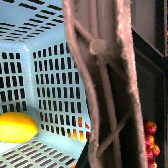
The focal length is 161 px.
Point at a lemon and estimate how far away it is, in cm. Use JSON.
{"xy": [13, 127], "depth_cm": 26.5}
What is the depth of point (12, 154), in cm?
29.4
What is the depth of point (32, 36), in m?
0.276
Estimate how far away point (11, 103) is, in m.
0.308
